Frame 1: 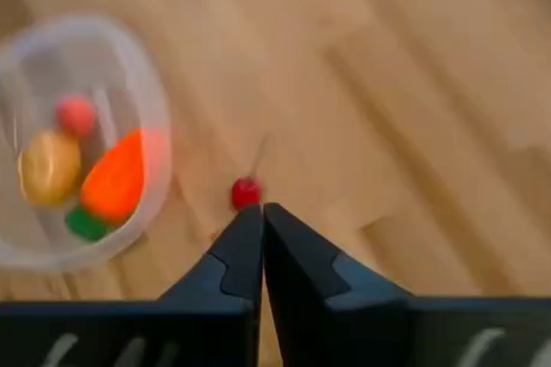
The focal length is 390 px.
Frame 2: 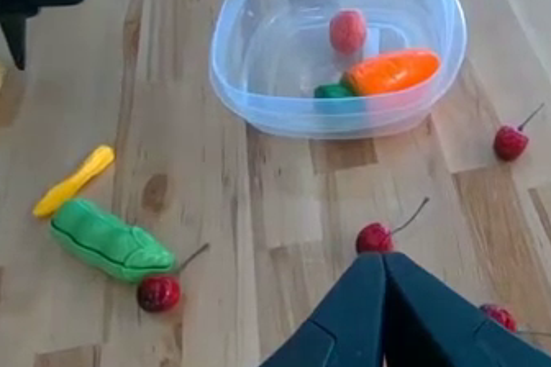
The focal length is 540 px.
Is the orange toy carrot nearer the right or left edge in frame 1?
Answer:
Left
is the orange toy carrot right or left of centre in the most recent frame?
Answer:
Right
